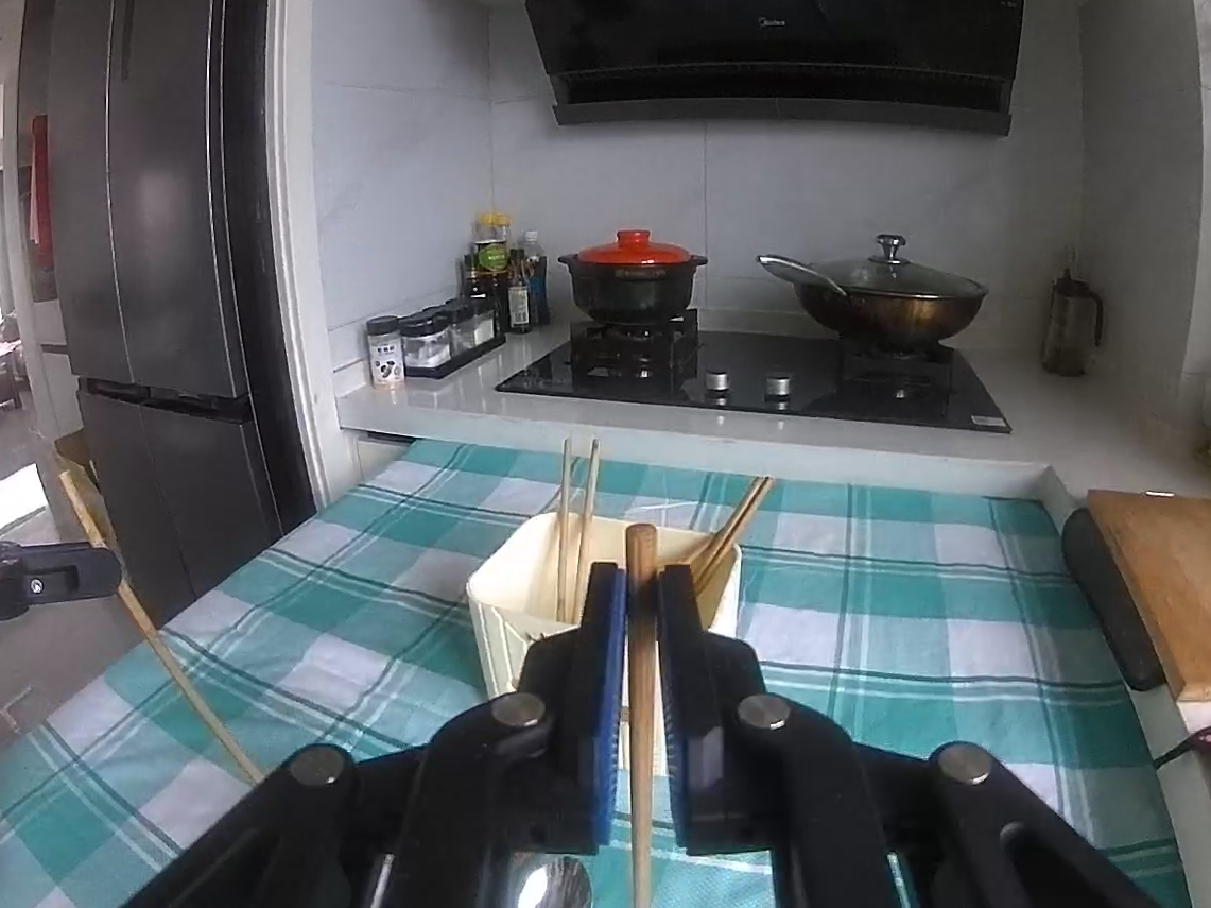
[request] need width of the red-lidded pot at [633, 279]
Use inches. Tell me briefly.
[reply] Just about 8.0 inches.
